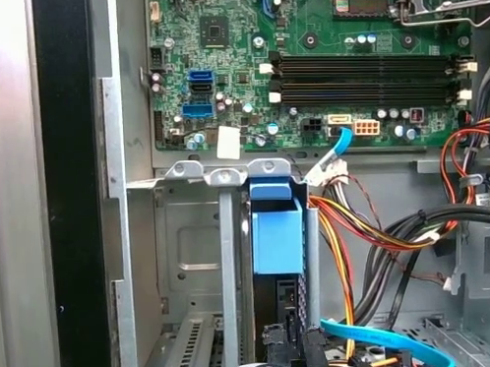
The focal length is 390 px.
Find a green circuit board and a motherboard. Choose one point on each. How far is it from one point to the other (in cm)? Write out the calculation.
Green circuit board: at (205, 25), depth ≈ 28.9 cm
Motherboard: at (289, 54), depth ≈ 29.5 cm
Offset across the image ≈ 6.7 cm
Depth offset = 29.5 - 28.9 = 0.6 cm
Total distance = √(offset across the image² + depth offset²) = √(6.7² + 0.6²) = 6.7 cm
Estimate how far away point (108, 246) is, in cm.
14.8
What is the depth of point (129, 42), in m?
0.250
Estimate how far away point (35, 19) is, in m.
0.134
